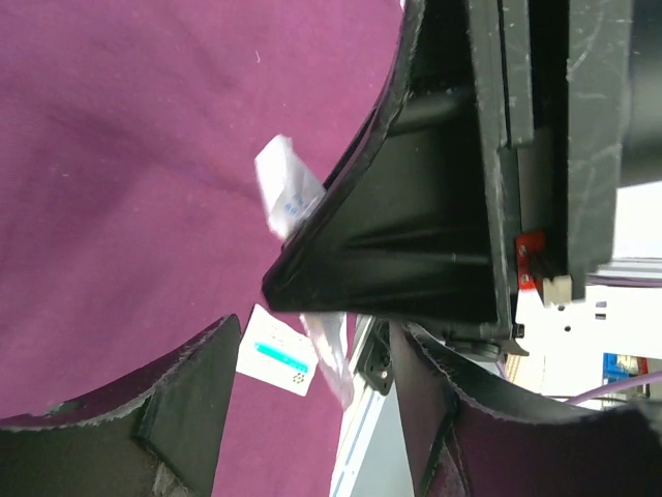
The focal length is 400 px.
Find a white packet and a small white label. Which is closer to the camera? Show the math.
White packet: at (291, 188), depth ~ 12.5 cm
Small white label: at (276, 356), depth ~ 31.7 cm
Compare the depths: 12.5 < 31.7
Closer: white packet
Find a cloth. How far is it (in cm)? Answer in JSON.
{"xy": [141, 106], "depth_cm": 22.5}
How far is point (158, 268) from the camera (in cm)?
23.7
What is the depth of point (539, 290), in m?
0.106
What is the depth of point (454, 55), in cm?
8.3
